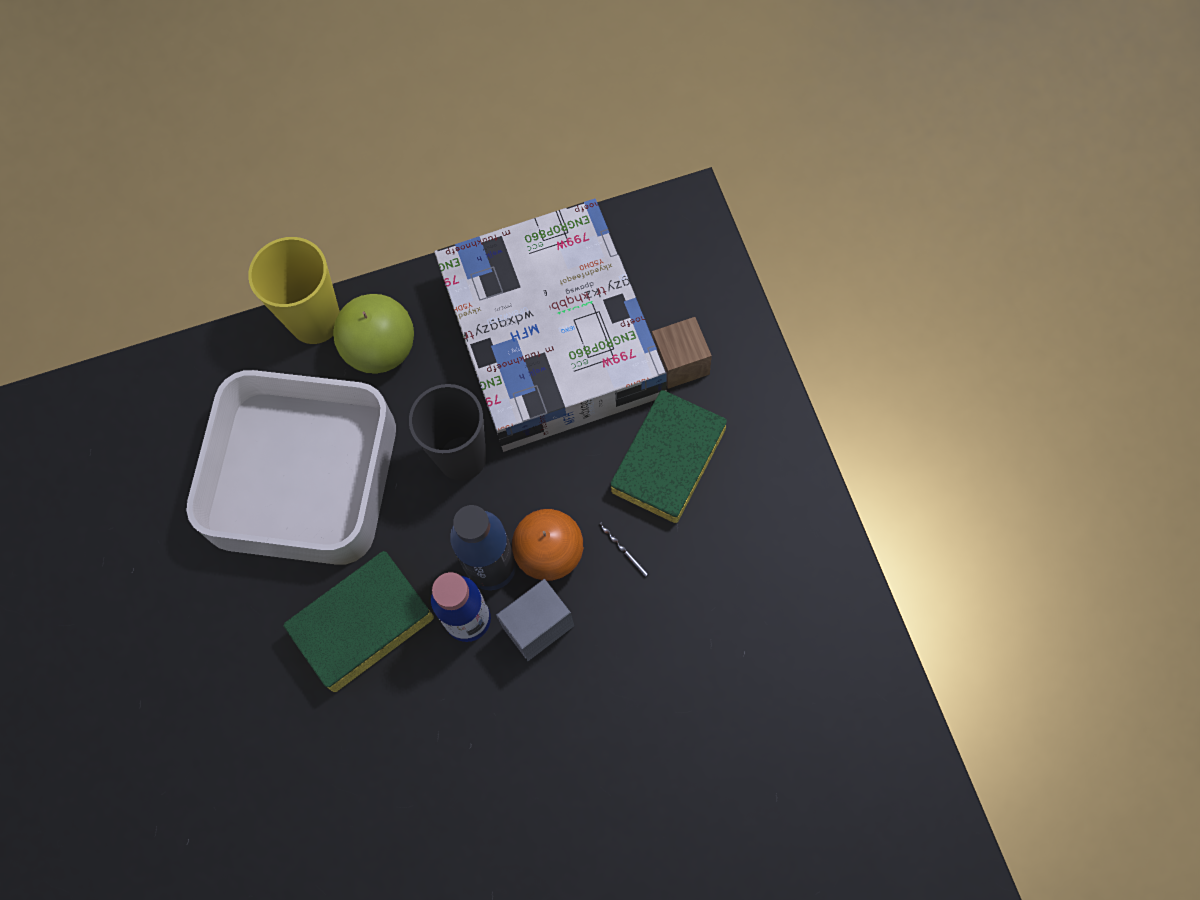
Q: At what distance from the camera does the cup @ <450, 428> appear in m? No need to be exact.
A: 1.2 m
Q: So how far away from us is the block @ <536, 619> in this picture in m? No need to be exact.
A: 1.1 m
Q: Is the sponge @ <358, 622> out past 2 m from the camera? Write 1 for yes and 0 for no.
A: 0
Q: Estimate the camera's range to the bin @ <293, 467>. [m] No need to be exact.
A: 1.3 m
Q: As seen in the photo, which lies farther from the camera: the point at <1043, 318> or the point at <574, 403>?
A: the point at <1043, 318>
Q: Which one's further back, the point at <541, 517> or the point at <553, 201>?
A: the point at <553, 201>
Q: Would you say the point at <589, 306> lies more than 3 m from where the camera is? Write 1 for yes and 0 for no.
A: 0
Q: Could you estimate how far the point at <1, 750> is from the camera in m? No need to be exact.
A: 1.2 m
